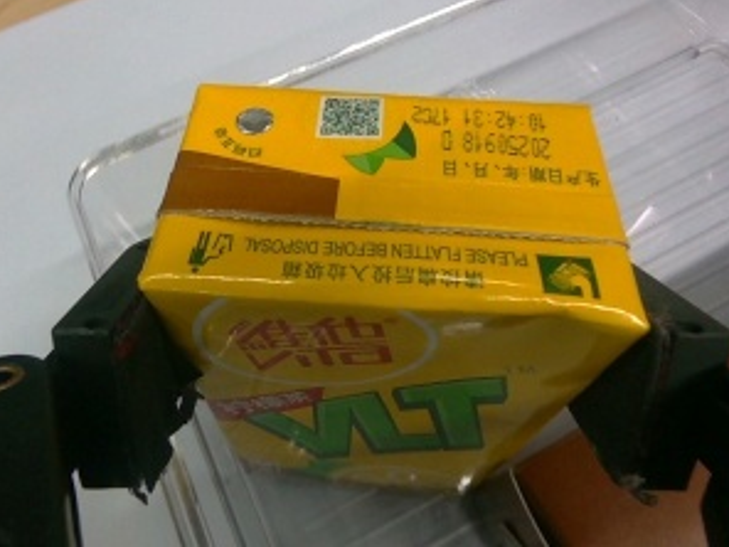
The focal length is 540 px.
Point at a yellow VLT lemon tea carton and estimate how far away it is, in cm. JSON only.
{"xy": [390, 287], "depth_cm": 7.2}
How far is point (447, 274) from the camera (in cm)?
7.2
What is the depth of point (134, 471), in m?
0.074
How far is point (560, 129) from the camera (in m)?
0.086
